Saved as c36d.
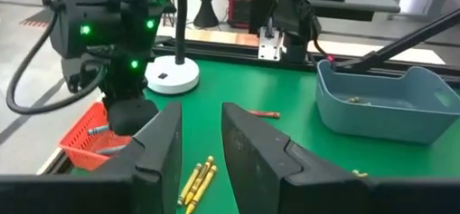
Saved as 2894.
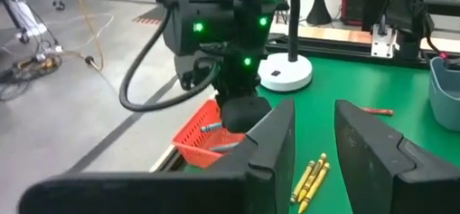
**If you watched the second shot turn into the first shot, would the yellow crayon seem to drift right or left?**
left

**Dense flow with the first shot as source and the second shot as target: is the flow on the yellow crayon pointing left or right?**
right

